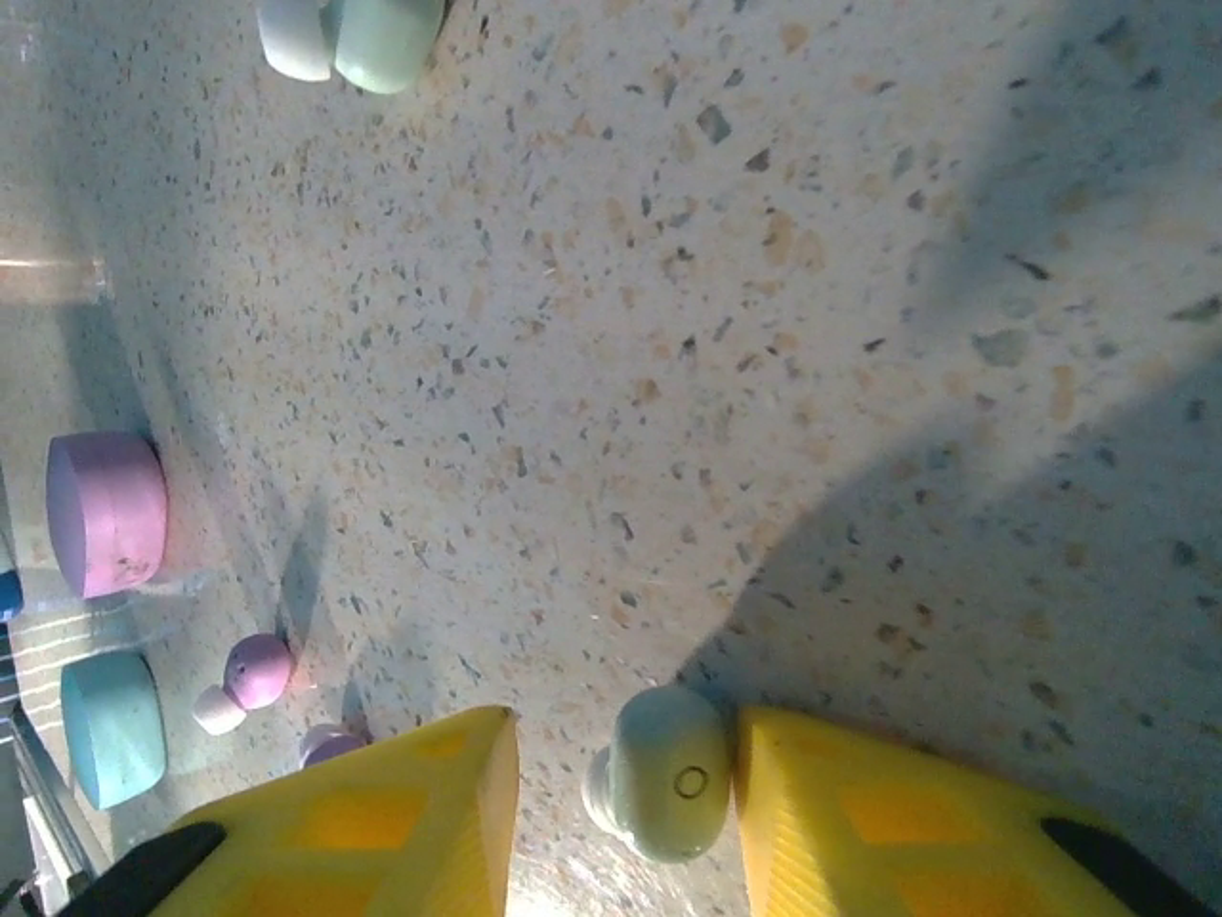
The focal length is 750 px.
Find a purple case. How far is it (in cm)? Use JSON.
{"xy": [105, 512], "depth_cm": 22.4}
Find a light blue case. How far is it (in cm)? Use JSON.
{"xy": [111, 726], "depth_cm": 27.5}
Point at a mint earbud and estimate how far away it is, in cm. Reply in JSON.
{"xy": [659, 774], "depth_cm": 9.1}
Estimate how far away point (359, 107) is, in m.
0.131
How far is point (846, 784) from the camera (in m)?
0.070
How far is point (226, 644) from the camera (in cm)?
22.6
